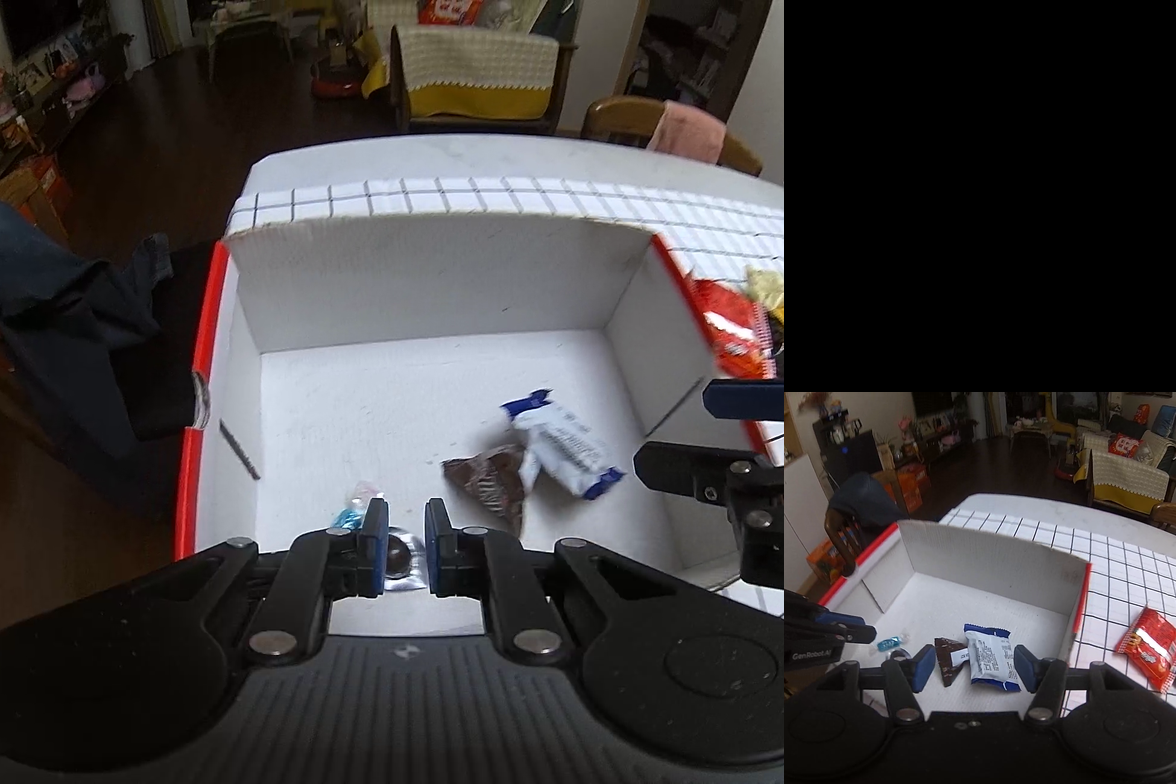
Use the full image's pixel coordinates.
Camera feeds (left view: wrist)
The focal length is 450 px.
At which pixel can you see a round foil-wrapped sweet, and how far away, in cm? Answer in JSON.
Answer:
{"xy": [402, 558], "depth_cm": 23.9}

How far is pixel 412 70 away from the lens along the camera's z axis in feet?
4.987

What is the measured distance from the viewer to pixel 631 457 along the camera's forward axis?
281 mm

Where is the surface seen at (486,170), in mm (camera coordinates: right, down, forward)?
(105, -252, 463)

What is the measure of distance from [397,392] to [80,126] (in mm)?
3479

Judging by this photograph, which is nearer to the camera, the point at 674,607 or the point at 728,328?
the point at 674,607

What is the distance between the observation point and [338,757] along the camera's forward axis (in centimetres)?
3.9

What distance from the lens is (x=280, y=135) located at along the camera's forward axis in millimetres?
1876

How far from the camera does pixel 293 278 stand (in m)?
0.267

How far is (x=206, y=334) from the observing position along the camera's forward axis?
0.198 metres

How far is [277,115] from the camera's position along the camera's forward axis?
6.618 feet

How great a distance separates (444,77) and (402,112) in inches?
9.74

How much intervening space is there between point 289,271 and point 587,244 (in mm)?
189

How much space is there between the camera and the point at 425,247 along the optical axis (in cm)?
26.1

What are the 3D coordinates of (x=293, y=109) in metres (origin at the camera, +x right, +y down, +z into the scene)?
(-0.535, -1.520, 2.047)

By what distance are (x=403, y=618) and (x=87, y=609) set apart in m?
0.199

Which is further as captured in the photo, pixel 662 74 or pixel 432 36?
pixel 662 74

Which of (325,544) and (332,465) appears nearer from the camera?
(325,544)
